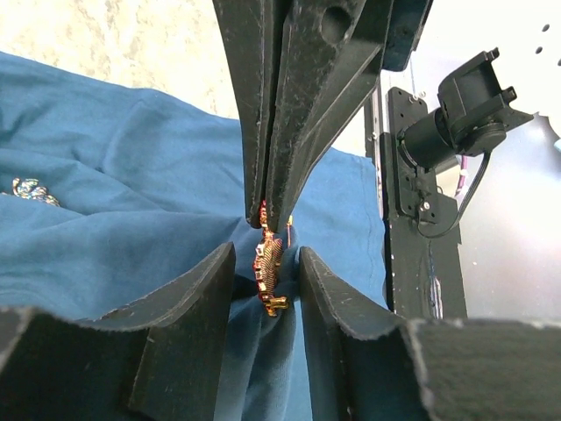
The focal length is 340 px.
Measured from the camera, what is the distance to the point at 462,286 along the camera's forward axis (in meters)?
0.428

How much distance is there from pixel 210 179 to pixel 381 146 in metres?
0.247

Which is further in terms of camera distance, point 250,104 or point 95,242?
point 95,242

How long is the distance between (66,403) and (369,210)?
15.00 inches

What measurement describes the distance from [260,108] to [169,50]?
0.983 ft

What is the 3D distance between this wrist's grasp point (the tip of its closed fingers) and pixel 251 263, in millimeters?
18

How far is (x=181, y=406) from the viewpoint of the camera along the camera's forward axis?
73mm

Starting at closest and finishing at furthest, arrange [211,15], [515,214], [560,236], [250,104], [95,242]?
[250,104] → [95,242] → [211,15] → [515,214] → [560,236]

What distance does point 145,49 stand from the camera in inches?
13.29

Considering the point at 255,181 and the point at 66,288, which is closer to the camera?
the point at 255,181

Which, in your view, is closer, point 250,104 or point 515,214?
point 250,104

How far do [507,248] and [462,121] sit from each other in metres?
0.250

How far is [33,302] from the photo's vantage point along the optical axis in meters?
0.199

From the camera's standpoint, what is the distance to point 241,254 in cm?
16.6

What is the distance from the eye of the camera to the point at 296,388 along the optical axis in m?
0.289

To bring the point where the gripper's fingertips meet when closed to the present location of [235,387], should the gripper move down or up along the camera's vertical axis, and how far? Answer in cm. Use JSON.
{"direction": "down", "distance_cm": 5.1}

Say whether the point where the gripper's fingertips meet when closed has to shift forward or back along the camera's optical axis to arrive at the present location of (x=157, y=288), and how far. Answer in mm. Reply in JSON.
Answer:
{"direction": "forward", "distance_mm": 39}

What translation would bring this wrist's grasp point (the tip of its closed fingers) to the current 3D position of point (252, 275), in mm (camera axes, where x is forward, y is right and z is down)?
(11, -6, 12)

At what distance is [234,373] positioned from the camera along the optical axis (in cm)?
13.4

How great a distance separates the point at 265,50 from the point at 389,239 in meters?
0.346

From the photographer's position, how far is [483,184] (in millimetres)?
525

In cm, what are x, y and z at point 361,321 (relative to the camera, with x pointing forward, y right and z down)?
(7.1, 1.7, 2.3)

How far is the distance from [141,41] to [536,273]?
61.1cm

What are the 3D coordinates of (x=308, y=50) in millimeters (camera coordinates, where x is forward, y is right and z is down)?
(90, 8, -43)

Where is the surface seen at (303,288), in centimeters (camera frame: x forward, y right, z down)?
(9.6, 0.7, 2.1)

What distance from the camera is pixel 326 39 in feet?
0.287

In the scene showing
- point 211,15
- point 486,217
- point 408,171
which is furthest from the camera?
point 486,217
